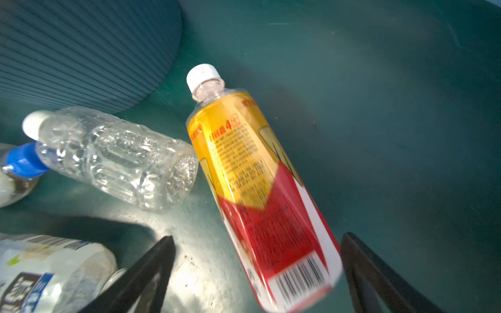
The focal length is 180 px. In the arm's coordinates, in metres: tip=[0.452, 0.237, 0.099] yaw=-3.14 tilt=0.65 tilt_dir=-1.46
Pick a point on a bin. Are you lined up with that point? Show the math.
Bin: at (371, 80)
Spot straight below the gripper: (252, 232)
Offset right in the picture: about 0.124 m
Offset up in the picture: about 0.127 m
Picture right, in the arm's axes = (cos(yaw), sin(yaw)) = (cos(-3.14), sin(-3.14)) = (-1.000, -0.002)
Picture up, in the arm's axes = (-sin(yaw), cos(yaw)) = (0.002, -1.000)
Move = offset right * picture right + offset up * picture up = 0.124 * (-1.000, -0.002) + 0.127 * (0.002, -1.000) = (-0.124, -0.127) m
Goal = tip + move = (0.452, 0.237) + (-0.124, -0.127) = (0.328, 0.110) m
Length of the move = sqrt((-0.124)^2 + (-0.127)^2) = 0.177 m
Lined up (within 0.02 m)? 0.177 >= 0.02, so no
